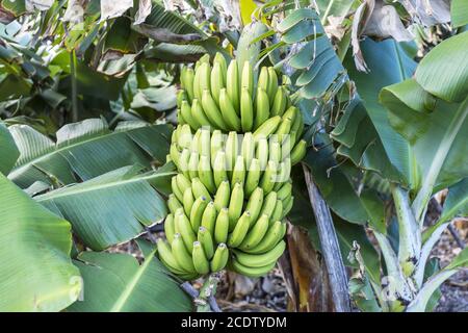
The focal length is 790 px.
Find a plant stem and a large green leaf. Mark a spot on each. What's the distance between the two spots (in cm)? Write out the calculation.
Plant stem: pixel (329, 247), depth: about 274.1 cm
Large green leaf: pixel (85, 150), depth: about 290.1 cm
Gap across the image: about 93.6 cm
Depth gap = 290.1 - 274.1 = 16.0 cm
Total distance = sqrt(gap across the image^2 + depth gap^2) = sqrt(93.6^2 + 16.0^2) = 95.0 cm
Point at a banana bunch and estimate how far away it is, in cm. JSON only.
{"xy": [230, 96], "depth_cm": 255.6}
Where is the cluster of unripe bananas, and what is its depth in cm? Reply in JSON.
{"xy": [231, 171], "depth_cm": 246.5}
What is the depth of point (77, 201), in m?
2.501
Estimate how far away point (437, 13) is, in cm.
252.9
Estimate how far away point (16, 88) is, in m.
3.892
